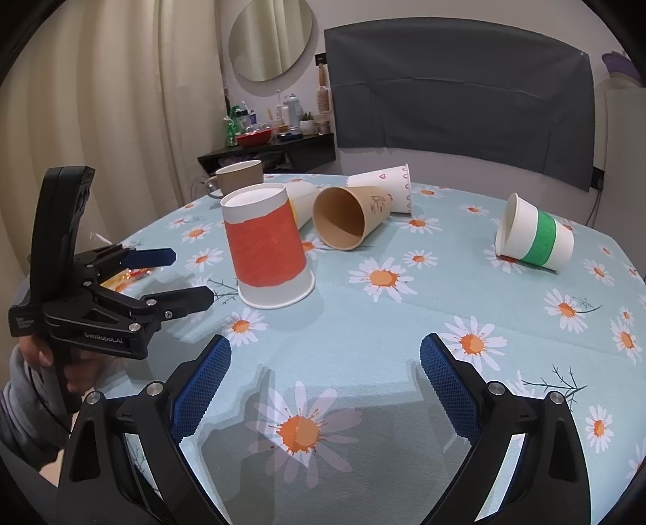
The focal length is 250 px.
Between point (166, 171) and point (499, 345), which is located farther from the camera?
point (166, 171)

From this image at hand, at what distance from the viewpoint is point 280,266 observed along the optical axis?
194mm

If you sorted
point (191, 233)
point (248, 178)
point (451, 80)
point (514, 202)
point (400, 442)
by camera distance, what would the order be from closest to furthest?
point (400, 442)
point (514, 202)
point (191, 233)
point (248, 178)
point (451, 80)

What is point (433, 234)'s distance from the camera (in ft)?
0.957

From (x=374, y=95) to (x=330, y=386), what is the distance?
1072mm

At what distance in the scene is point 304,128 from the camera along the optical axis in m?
1.026

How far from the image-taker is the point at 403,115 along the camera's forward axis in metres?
0.821

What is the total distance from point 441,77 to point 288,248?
3.162 ft

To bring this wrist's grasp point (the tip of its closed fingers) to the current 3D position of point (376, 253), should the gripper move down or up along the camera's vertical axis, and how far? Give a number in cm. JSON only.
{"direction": "up", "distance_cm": 5.3}

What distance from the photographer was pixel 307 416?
0.416 feet

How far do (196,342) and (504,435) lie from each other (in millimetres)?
206

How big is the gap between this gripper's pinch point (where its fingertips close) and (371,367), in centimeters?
4.8

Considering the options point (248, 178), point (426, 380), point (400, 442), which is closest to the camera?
point (400, 442)

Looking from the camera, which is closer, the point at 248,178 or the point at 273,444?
the point at 273,444

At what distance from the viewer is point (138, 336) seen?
9.6 cm

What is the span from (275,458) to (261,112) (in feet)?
4.567

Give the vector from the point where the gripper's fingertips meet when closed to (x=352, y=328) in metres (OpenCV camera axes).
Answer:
(0.021, 0.008, 0.053)

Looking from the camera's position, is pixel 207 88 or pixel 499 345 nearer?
pixel 499 345

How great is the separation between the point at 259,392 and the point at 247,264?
0.319 feet

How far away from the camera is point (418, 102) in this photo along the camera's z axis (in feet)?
2.484

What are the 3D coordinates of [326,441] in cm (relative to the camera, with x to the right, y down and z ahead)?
(0.2, 9.5, 11.3)

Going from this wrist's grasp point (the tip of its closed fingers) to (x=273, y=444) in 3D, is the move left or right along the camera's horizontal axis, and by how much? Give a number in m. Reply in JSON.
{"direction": "left", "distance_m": 0.028}

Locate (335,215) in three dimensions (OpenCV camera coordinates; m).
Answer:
(0.016, -0.064, 0.296)

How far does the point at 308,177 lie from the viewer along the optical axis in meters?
0.576

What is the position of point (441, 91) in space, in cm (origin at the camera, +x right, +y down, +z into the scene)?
(45.3, -67.0, 68.0)

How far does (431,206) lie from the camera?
36.8 centimetres

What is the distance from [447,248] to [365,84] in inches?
36.97
